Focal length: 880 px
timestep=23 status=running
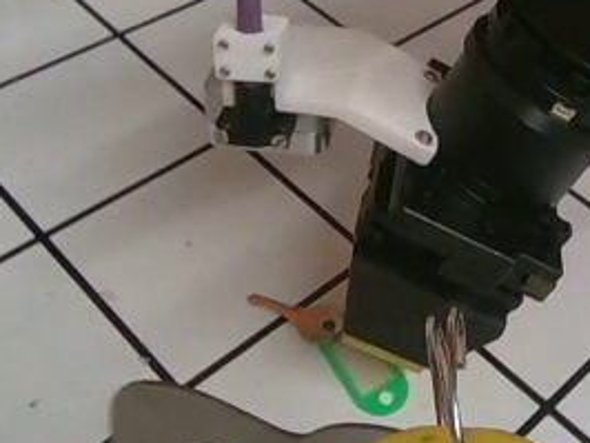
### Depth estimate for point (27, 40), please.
About 48.4 centimeters.

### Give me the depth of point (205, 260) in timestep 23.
About 38.8 centimeters.

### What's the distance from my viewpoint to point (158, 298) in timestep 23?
About 37.5 centimeters.

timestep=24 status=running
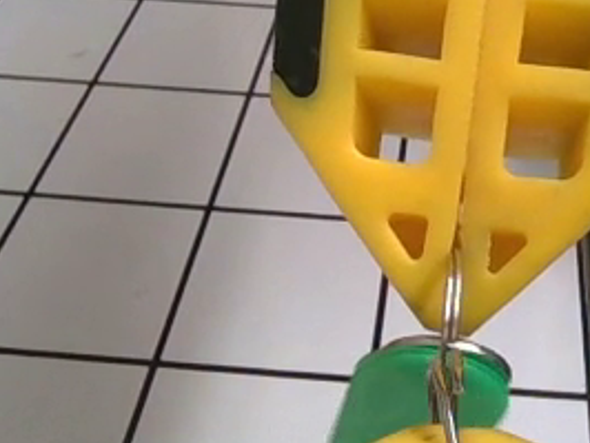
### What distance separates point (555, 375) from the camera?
About 39.7 centimeters.

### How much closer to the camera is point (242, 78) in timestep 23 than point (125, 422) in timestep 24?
12.8 centimeters.

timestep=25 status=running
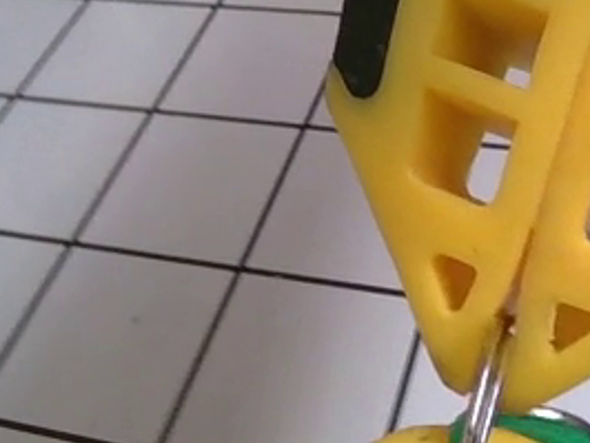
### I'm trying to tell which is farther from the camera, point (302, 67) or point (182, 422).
Point (302, 67).

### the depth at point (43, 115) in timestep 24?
About 55.3 centimeters.

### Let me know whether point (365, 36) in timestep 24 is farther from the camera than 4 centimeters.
Yes.

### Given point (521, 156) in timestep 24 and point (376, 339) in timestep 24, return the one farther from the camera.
Point (376, 339) in timestep 24.

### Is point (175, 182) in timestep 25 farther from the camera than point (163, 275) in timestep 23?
Yes.

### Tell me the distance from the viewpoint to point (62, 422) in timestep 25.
About 42.9 centimeters.

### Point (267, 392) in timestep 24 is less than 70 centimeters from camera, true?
Yes.

